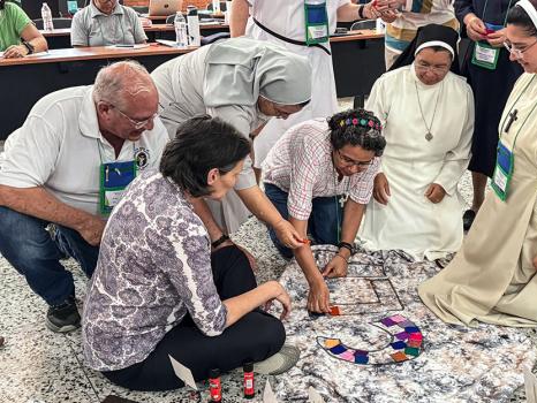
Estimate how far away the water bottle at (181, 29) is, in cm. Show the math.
Opposite edges: (178, 11), (183, 47)
Actual span ≈ 25.5 cm
Apparent span = √((183 − 178)² + (47 − 11)²) = 36 px
Focal length ≈ 620 px
Depth = focal length × actual span ÷ apparent span = 620 × 25.5 ÷ 36 = 439.2 cm
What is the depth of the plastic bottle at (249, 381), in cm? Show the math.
Opposite edges: (248, 363), (249, 398)
Actual span ≈ 10.3 cm
Apparent span = √((249 − 248)² + (398 − 363)²) = 35 px
Depth = focal length × actual span ÷ apparent span = 620 × 10.3 ÷ 35 = 182.5 cm
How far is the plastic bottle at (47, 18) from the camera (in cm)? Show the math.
Opposite edges: (44, 2), (49, 31)
Actual span ≈ 25.9 cm
Apparent span = √((49 − 44)² + (31 − 2)²) = 29 px
Depth = focal length × actual span ÷ apparent span = 620 × 25.9 ÷ 29 = 553.7 cm
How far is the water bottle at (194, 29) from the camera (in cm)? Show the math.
Opposite edges: (191, 5), (195, 46)
Actual span ≈ 29.0 cm
Apparent span = √((195 − 191)² + (46 − 5)²) = 41 px
Depth = focal length × actual span ÷ apparent span = 620 × 29.0 ÷ 41 = 438.5 cm
